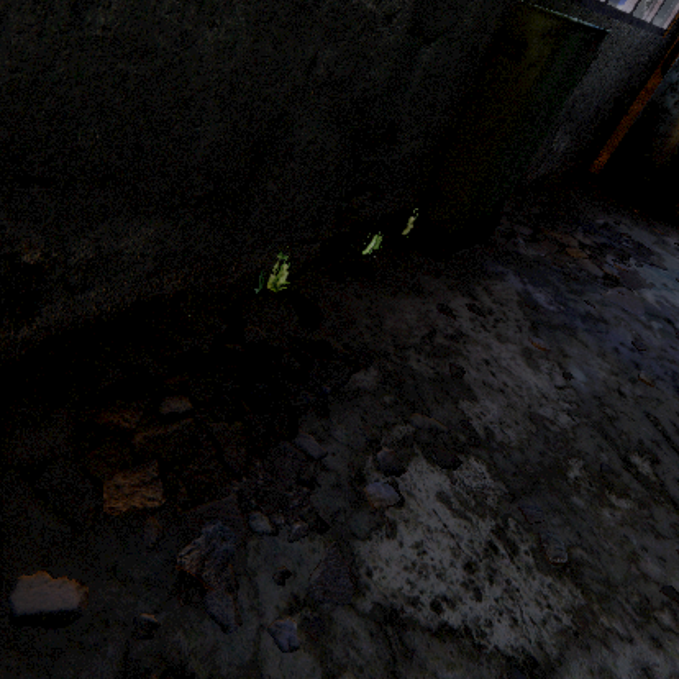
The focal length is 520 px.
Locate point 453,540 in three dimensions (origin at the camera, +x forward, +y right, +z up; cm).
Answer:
(324, 63, -114)

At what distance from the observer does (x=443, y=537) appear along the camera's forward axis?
127 inches

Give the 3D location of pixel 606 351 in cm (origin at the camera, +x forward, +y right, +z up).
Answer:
(563, 261, -9)

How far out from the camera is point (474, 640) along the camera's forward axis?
2.85m

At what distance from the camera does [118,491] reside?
2.55 meters

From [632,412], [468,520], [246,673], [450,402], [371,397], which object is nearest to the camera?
[246,673]

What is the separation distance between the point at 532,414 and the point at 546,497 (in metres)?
0.80

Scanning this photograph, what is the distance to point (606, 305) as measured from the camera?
648cm

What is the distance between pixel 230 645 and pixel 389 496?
1.23m

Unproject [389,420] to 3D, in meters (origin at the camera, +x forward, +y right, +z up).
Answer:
(3.77, 0.32, -0.55)

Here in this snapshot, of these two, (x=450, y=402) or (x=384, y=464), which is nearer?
(x=384, y=464)

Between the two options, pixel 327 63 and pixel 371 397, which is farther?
pixel 371 397

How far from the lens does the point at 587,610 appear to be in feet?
10.6

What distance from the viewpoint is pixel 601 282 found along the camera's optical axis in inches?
273

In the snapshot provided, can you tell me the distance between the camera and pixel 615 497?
4.03 meters

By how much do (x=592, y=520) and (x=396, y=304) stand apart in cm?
221

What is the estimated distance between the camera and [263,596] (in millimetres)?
2585

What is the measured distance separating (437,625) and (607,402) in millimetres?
2919

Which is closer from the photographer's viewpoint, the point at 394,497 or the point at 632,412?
the point at 394,497

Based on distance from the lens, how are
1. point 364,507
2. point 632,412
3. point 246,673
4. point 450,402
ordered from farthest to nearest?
point 632,412
point 450,402
point 364,507
point 246,673

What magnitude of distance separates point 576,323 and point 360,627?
4.28 m

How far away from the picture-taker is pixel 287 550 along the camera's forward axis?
9.18 ft

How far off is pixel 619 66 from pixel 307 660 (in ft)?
30.1
